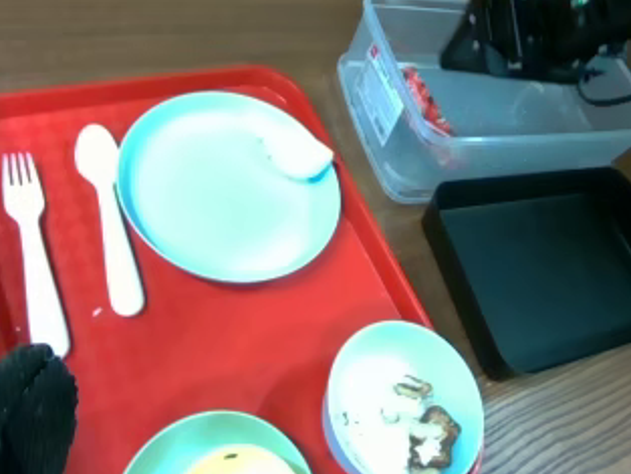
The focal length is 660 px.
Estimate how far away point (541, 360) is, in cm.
57.7
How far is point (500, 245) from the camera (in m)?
0.637
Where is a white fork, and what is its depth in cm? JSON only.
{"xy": [25, 194], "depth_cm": 47.0}
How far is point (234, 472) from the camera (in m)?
0.359
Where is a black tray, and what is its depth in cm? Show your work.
Position in the image: (567, 279)
Edge pixels: (535, 175), (590, 354)
Size in pixels = √((590 - 535)² + (354 - 175)²) = 187 px
True size ≈ 18.1 cm
Depth = focal length · true size / size in pixels = 660 · 18.1 / 187 = 63.9 cm
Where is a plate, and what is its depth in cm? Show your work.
Position in the image: (234, 222)
Edge pixels: (117, 187), (337, 187)
Size in pixels = 337 - 117 = 220 px
True size ≈ 18.1 cm
Depth = focal length · true size / size in pixels = 660 · 18.1 / 220 = 54.3 cm
